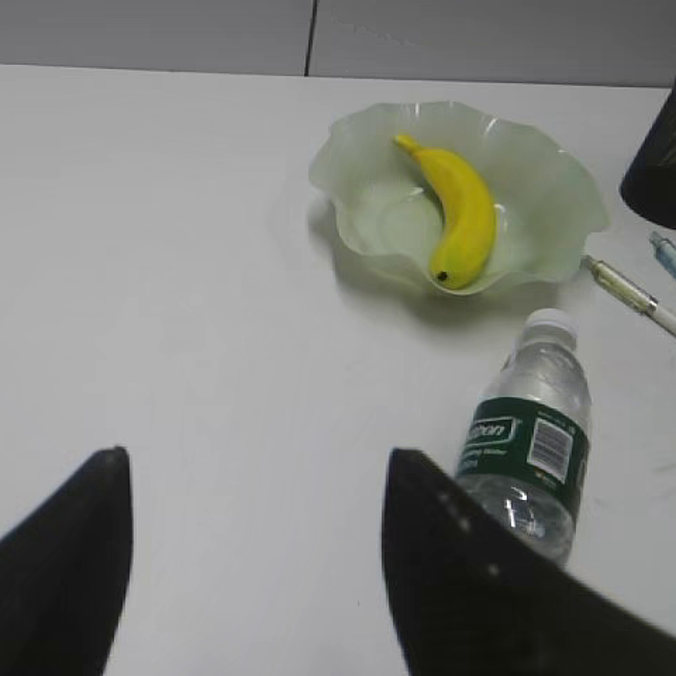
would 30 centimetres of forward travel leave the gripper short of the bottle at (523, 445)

No.

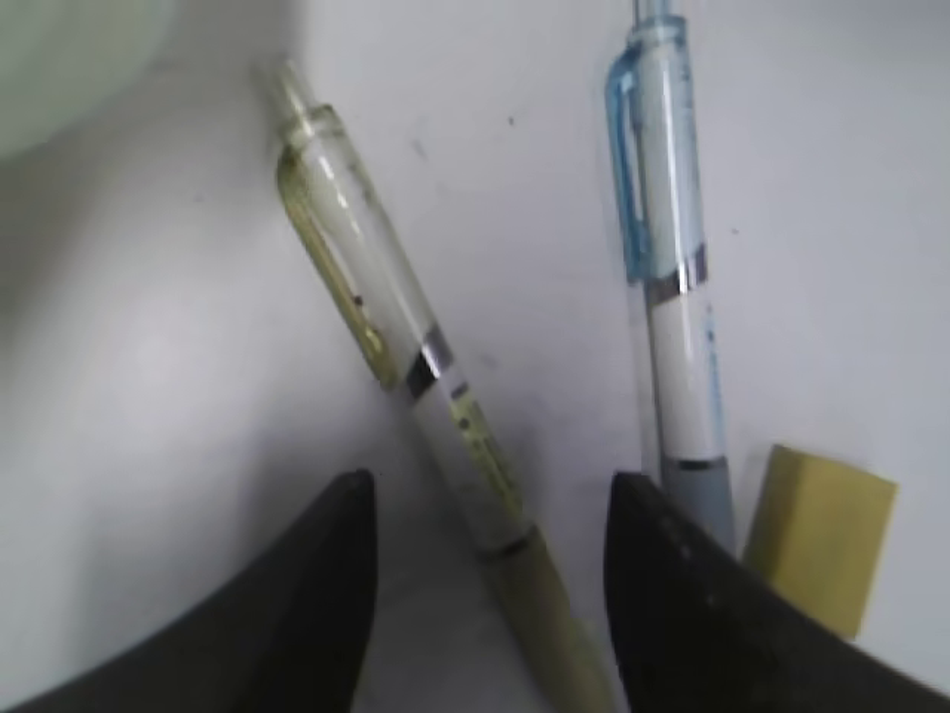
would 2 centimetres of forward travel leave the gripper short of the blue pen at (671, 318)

Yes.

